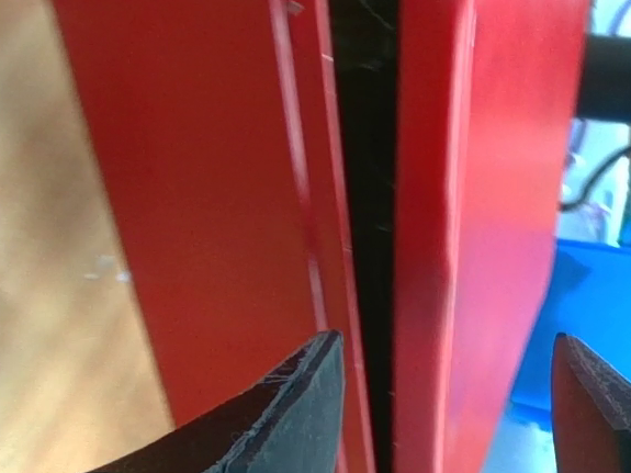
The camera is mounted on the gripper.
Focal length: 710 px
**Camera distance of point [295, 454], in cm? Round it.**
10

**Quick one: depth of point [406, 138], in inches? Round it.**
5

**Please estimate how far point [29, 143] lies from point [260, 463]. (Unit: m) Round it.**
0.10

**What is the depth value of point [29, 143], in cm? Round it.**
15

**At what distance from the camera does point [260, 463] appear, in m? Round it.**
0.08

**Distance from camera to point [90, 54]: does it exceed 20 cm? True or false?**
False

